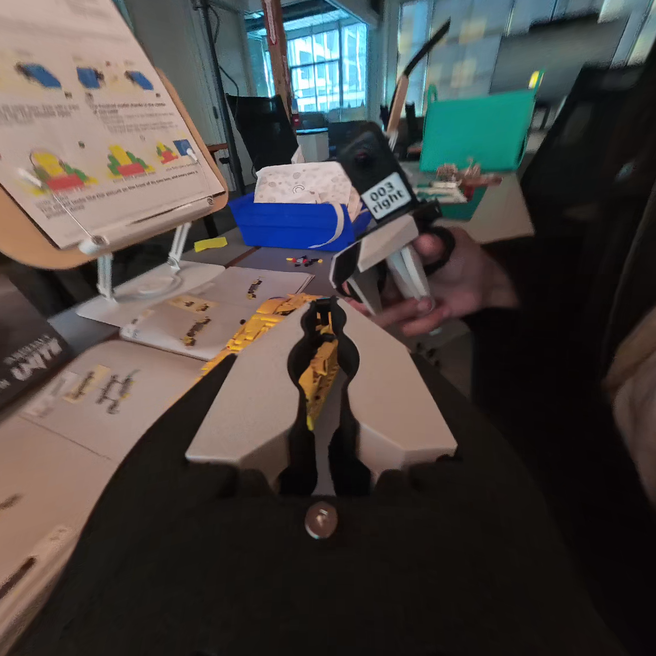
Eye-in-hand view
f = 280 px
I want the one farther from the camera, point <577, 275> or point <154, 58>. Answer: point <154, 58>
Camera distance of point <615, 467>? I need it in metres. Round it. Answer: 0.19 m
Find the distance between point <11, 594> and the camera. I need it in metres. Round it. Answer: 0.18 m
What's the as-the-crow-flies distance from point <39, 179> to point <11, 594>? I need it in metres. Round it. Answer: 0.39 m
